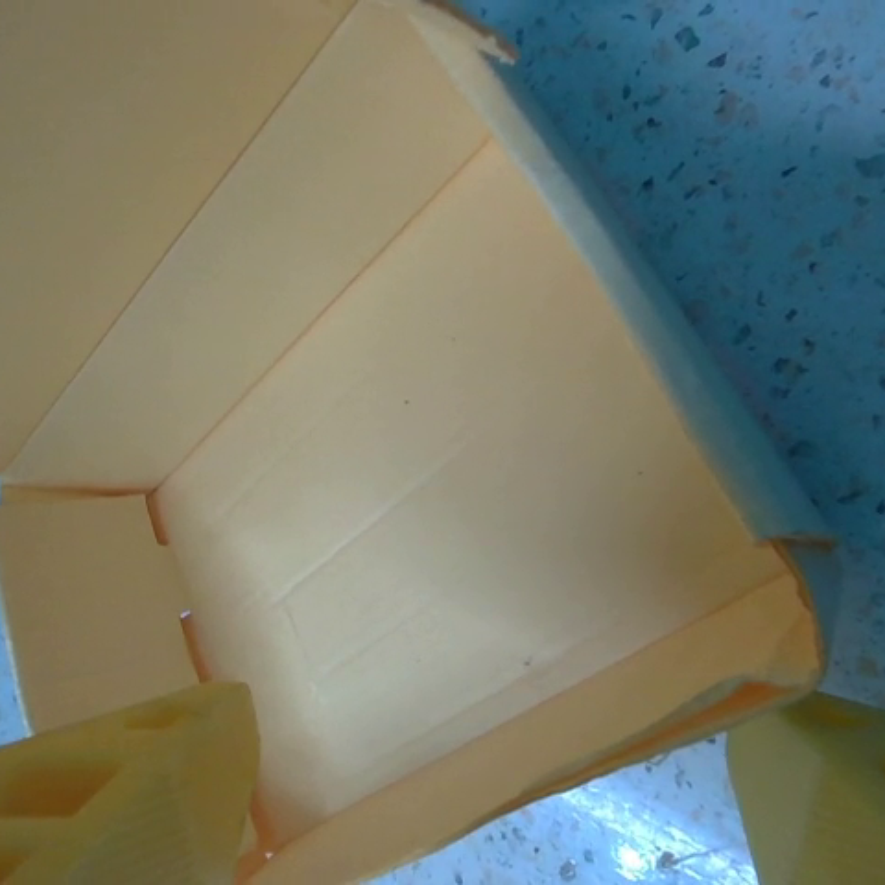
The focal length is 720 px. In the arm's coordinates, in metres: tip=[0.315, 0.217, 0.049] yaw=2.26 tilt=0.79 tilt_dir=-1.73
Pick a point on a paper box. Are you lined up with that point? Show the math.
Paper box: at (303, 351)
Where the gripper would land if it went straight down: (602, 671)
Gap right in the picture ≈ -0.074 m
Gap up in the picture ≈ 0.065 m
Picture right, in the arm's axes = (cos(yaw), sin(yaw)) = (cos(2.26), sin(2.26)) = (-0.636, 0.772)
Picture up, in the arm's axes = (-sin(yaw), cos(yaw)) = (-0.772, -0.636)
Move = gap right × picture right + gap up × picture up = -0.074 × (-0.636, 0.772) + 0.065 × (-0.772, -0.636) = (-0.003, -0.098) m
Target = tip + move = (0.315, 0.217) + (-0.003, -0.098) = (0.312, 0.119) m
Length of the move = √((-0.003)² + (-0.098)²) = 0.098 m
Lined up (within 0.02 m)? 0.098 ≥ 0.02, so no
